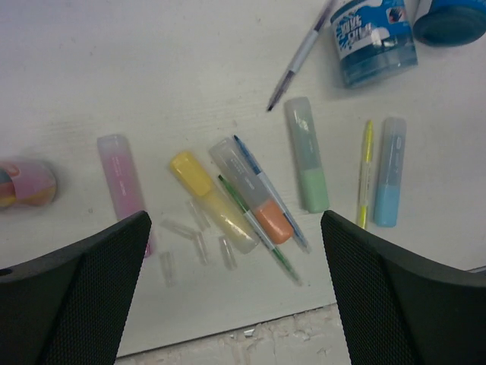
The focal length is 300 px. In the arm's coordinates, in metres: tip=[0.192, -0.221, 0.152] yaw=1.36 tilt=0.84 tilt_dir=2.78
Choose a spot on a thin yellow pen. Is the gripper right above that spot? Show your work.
Thin yellow pen: at (365, 171)
Spot straight below the gripper: (213, 208)
Gap right in the picture ≈ 0.166 m
Gap up in the picture ≈ 0.037 m
Picture right, in the arm's axes = (cos(yaw), sin(yaw)) = (cos(1.36), sin(1.36)) = (0.209, 0.978)
Picture up, in the arm's axes = (-sin(yaw), cos(yaw)) = (-0.978, 0.209)
Move = gap right × picture right + gap up × picture up = 0.166 × (0.209, 0.978) + 0.037 × (-0.978, 0.209) = (-0.001, 0.170) m
New position = tip + move = (0.192, -0.221) + (-0.001, 0.170) = (0.191, -0.051) m
Length of the move = √((-0.001)² + 0.170²) = 0.170 m
Lined up (within 0.02 m)? 0.170 ≥ 0.02, so no
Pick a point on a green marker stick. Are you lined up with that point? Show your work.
Green marker stick: at (307, 156)
Spot straight below the gripper: (213, 208)
Gap right in the picture ≈ 0.092 m
Gap up in the picture ≈ 0.050 m
Picture right, in the arm's axes = (cos(yaw), sin(yaw)) = (cos(1.36), sin(1.36)) = (0.209, 0.978)
Picture up, in the arm's axes = (-sin(yaw), cos(yaw)) = (-0.978, 0.209)
Move = gap right × picture right + gap up × picture up = 0.092 × (0.209, 0.978) + 0.050 × (-0.978, 0.209) = (-0.030, 0.100) m
New position = tip + move = (0.192, -0.221) + (-0.030, 0.100) = (0.162, -0.121) m
Length of the move = √((-0.030)² + 0.100²) = 0.104 m
Lined up (within 0.02 m)? 0.104 ≥ 0.02, so no
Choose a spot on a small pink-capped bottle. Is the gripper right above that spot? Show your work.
Small pink-capped bottle: at (26, 182)
Spot straight below the gripper: (213, 208)
Gap right in the picture ≈ -0.141 m
Gap up in the picture ≈ 0.024 m
Picture right, in the arm's axes = (cos(yaw), sin(yaw)) = (cos(1.36), sin(1.36)) = (0.209, 0.978)
Picture up, in the arm's axes = (-sin(yaw), cos(yaw)) = (-0.978, 0.209)
Move = gap right × picture right + gap up × picture up = -0.141 × (0.209, 0.978) + 0.024 × (-0.978, 0.209) = (-0.053, -0.133) m
New position = tip + move = (0.192, -0.221) + (-0.053, -0.133) = (0.139, -0.354) m
Length of the move = √((-0.053)² + (-0.133)²) = 0.143 m
Lined up (within 0.02 m)? 0.143 ≥ 0.02, so no
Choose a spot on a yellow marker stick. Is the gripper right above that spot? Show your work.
Yellow marker stick: at (209, 201)
Spot straight below the gripper: (213, 208)
Gap right in the picture ≈ -0.004 m
Gap up in the picture ≈ 0.006 m
Picture right, in the arm's axes = (cos(yaw), sin(yaw)) = (cos(1.36), sin(1.36)) = (0.209, 0.978)
Picture up, in the arm's axes = (-sin(yaw), cos(yaw)) = (-0.978, 0.209)
Move = gap right × picture right + gap up × picture up = -0.004 × (0.209, 0.978) + 0.006 × (-0.978, 0.209) = (-0.007, -0.003) m
New position = tip + move = (0.192, -0.221) + (-0.007, -0.003) = (0.185, -0.224) m
Length of the move = √((-0.007)² + (-0.003)²) = 0.008 m
Lined up (within 0.02 m)? 0.008 < 0.02, so yes
